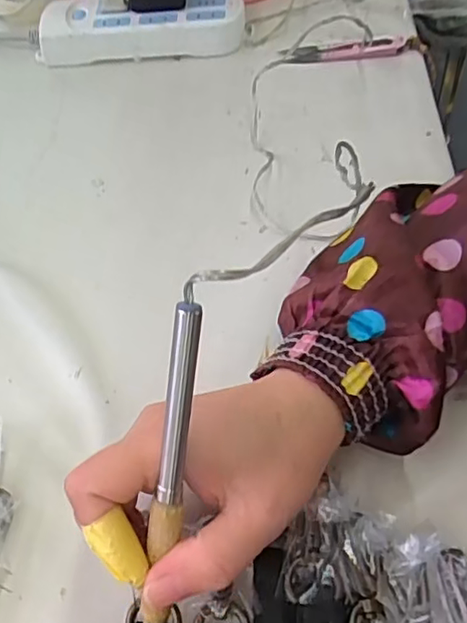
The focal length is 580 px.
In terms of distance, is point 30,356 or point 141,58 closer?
point 30,356

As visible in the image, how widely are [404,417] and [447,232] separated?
95 millimetres

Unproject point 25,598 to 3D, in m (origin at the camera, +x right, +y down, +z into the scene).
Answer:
(-0.093, 0.129, 0.244)

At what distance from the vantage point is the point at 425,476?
0.919ft

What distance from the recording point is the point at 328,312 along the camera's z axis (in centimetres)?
27.0

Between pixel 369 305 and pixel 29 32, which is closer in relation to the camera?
pixel 369 305

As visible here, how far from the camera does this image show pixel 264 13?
579 mm

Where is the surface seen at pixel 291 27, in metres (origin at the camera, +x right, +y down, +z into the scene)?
(0.051, -0.261, 0.563)

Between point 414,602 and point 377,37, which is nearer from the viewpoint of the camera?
point 414,602

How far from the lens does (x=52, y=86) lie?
52.7cm

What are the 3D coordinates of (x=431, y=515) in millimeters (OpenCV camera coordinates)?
(88, 92, 267)

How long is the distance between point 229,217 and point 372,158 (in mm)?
117

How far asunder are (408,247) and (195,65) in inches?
13.60

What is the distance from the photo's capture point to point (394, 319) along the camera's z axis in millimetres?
255

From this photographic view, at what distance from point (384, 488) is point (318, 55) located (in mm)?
387

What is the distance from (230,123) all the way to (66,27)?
0.619ft

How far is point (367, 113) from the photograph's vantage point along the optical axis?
0.473 metres

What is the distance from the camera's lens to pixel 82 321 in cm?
34.3

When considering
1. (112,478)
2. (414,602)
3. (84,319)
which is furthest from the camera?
(84,319)

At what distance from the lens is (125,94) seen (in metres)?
0.520

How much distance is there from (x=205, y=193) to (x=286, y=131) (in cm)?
8.6

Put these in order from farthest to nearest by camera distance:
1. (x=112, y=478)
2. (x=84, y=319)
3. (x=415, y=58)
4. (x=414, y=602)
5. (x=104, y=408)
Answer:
1. (x=415, y=58)
2. (x=84, y=319)
3. (x=104, y=408)
4. (x=414, y=602)
5. (x=112, y=478)

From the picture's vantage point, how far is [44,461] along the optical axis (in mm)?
283
